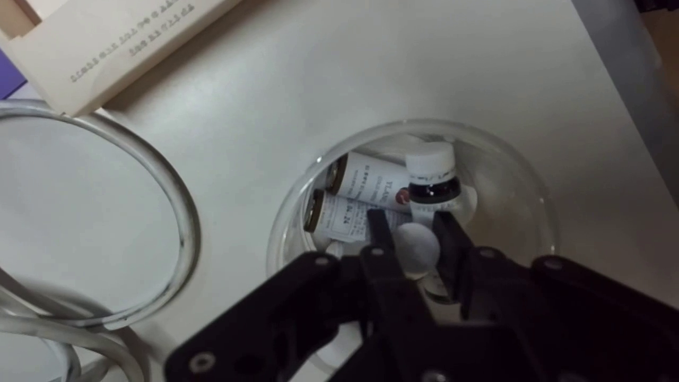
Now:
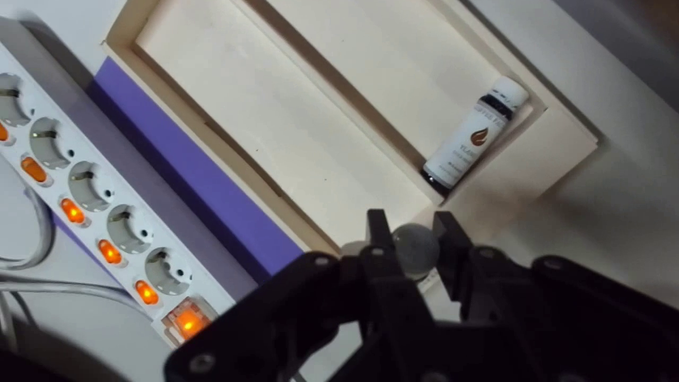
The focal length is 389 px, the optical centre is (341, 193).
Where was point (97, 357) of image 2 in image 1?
out of view
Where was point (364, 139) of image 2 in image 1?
out of view
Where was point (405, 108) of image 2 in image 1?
out of view
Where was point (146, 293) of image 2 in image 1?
out of view
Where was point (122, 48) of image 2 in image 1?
out of view
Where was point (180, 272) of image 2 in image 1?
out of view
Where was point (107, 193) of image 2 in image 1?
out of view
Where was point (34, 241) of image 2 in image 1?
out of view
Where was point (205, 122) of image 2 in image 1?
out of view
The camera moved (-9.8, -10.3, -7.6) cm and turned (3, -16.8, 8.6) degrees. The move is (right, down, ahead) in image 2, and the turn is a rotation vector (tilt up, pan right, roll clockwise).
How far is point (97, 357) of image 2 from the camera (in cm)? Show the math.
Match in image 1: out of view, so can't triangulate
Estimated depth: about 38.3 cm
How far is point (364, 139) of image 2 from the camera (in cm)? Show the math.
Match in image 1: out of view, so can't triangulate
Estimated depth: about 27.6 cm
